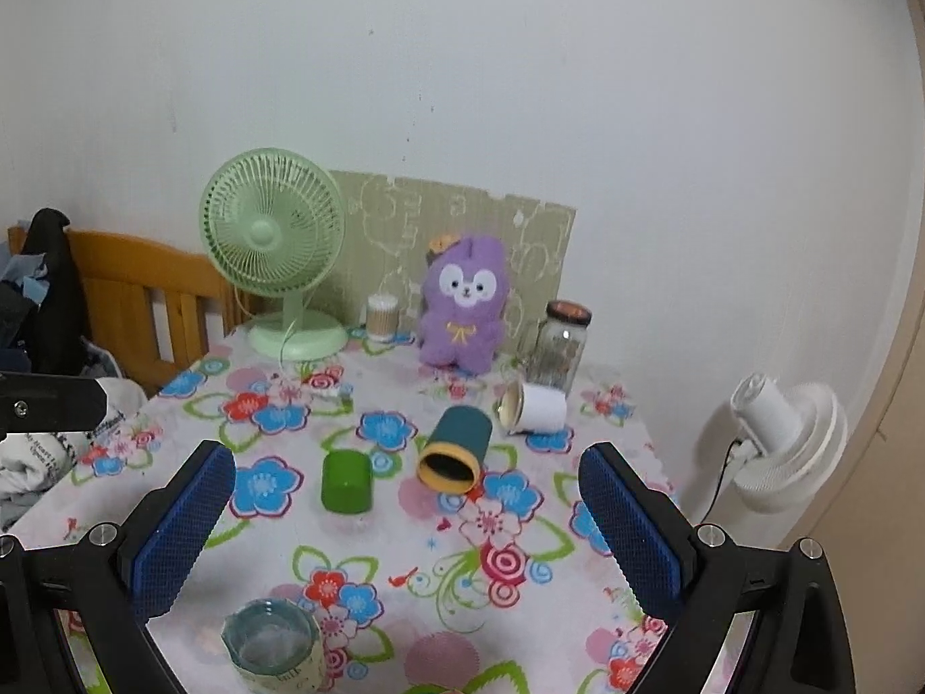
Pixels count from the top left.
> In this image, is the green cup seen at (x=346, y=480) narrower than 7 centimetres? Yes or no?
Yes.
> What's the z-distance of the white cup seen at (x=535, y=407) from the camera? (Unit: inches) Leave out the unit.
19.7
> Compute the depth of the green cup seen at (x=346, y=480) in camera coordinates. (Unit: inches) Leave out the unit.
14.4
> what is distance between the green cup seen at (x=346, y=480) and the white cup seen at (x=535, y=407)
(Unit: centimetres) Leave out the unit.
26.0
